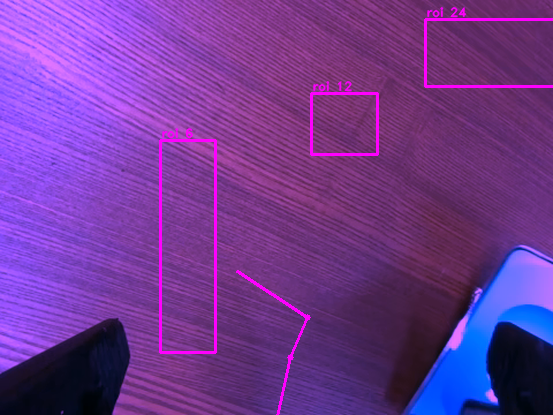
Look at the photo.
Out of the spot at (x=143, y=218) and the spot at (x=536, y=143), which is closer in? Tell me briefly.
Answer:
The spot at (x=143, y=218), by the look of it.
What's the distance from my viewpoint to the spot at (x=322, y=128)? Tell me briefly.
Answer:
Around 22.3 centimetres.
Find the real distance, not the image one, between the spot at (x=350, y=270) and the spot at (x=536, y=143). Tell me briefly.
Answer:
Approximately 16.7 centimetres.
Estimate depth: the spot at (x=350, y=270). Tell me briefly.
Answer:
23.6 centimetres, roughly.
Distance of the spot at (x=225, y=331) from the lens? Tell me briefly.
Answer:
Roughly 22.5 centimetres from the viewpoint.
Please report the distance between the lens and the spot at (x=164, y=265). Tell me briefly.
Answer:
Roughly 21.4 centimetres from the viewpoint.
